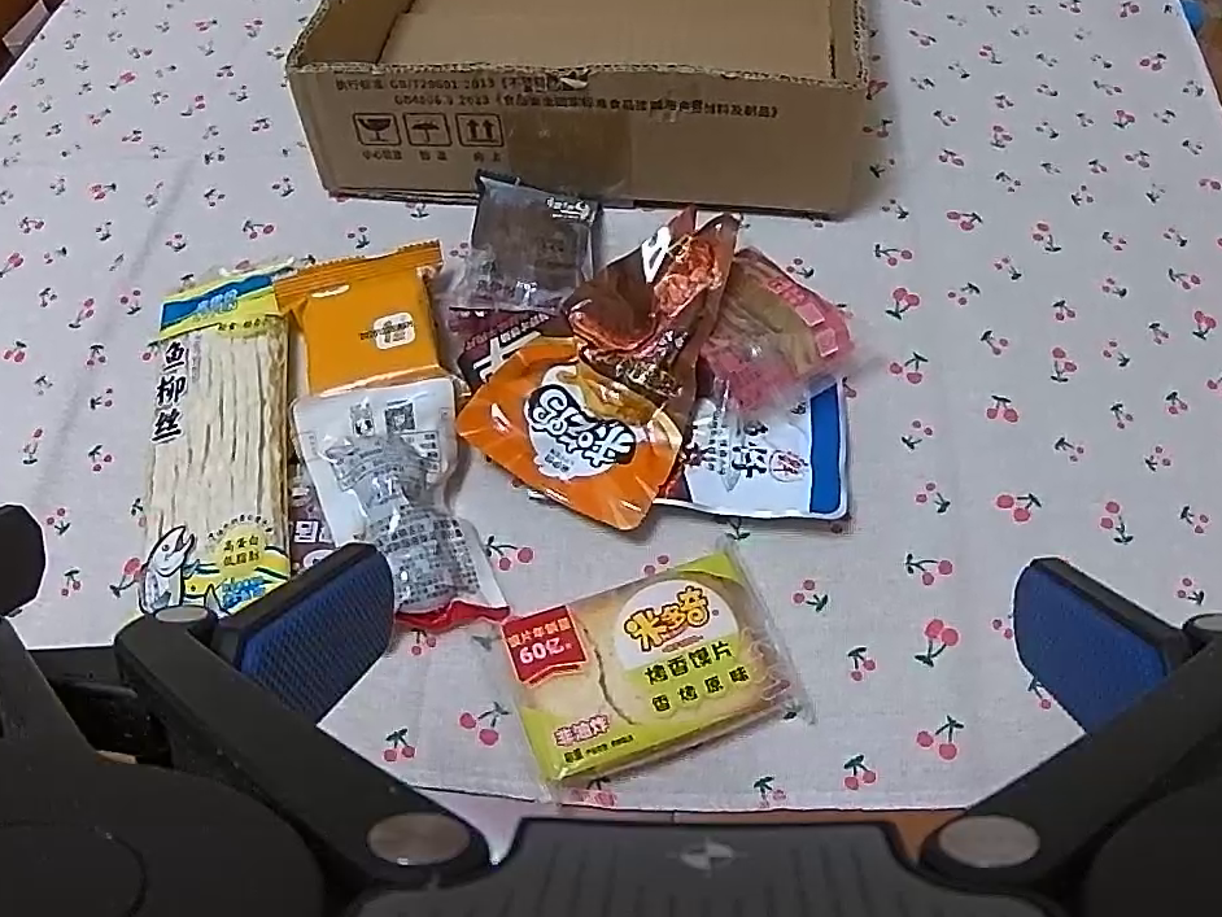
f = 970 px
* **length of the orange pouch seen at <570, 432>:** 74mm.
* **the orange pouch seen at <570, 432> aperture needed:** 47mm.
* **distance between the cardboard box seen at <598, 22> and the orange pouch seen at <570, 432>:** 268mm.
